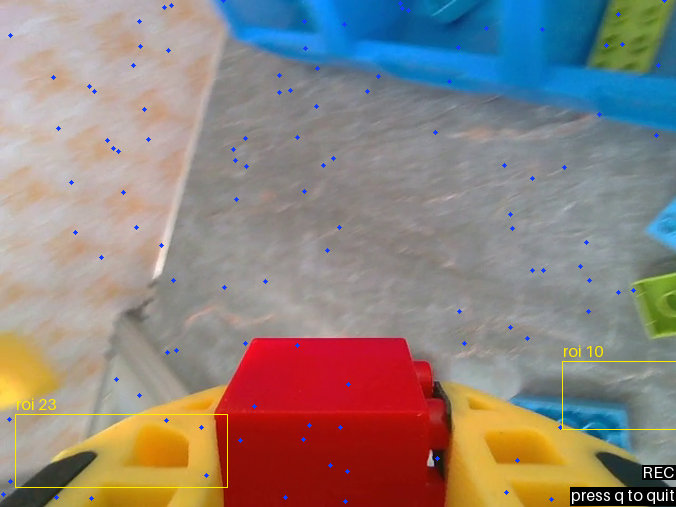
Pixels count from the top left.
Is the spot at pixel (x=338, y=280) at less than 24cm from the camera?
no
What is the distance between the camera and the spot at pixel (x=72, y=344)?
62.9cm
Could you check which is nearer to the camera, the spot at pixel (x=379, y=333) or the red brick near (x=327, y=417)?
the red brick near (x=327, y=417)
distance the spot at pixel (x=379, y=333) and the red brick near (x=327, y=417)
29.1cm
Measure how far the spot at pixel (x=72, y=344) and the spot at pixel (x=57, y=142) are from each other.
31.0cm
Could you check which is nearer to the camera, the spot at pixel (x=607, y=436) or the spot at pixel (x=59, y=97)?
the spot at pixel (x=607, y=436)
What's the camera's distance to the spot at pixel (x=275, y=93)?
46.1cm
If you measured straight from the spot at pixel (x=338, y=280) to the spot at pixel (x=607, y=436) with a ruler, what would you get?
23.5cm
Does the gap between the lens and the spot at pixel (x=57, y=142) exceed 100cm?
no
